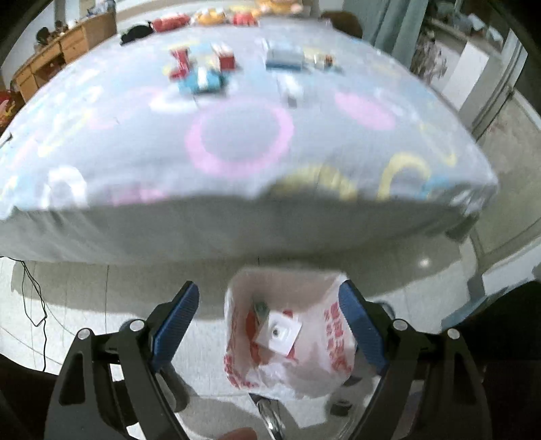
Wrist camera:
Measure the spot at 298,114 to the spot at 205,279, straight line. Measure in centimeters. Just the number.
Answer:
48.6
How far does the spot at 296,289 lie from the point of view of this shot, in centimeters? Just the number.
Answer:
42.8
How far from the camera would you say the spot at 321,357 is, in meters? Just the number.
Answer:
0.376
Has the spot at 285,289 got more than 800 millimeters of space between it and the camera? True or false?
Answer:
false
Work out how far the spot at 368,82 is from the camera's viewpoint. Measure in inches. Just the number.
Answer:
12.3
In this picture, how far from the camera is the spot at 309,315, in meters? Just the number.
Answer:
0.487
